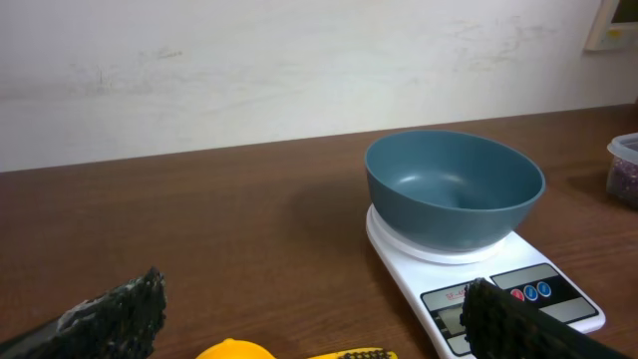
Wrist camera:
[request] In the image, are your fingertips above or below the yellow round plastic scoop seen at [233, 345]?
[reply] above
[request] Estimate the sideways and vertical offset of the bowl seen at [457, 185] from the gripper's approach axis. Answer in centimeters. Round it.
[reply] right: 17 centimeters / down: 11 centimeters
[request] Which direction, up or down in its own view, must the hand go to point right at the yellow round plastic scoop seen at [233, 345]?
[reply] down
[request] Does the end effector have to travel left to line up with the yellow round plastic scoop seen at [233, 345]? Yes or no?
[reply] yes
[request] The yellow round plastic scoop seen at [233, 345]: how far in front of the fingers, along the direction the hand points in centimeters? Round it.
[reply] 8 centimeters
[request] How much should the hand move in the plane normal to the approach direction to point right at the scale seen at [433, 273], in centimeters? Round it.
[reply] right: 11 centimeters / down: 14 centimeters
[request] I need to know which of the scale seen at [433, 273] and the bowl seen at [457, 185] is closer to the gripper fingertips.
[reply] the scale
